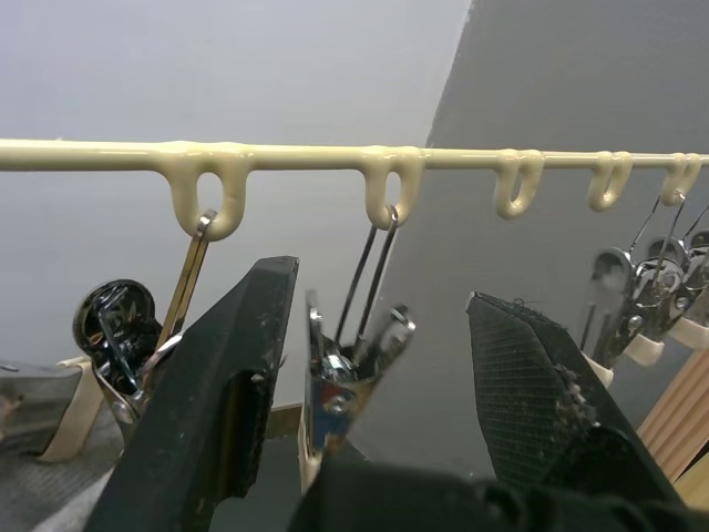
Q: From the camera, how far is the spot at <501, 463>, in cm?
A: 8.1cm
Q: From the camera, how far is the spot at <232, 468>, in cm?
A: 6.8cm
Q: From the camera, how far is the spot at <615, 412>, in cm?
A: 6.4cm
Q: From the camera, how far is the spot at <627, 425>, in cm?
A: 6.3cm
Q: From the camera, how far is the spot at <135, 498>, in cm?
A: 4.6cm
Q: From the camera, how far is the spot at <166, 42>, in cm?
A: 61.4cm
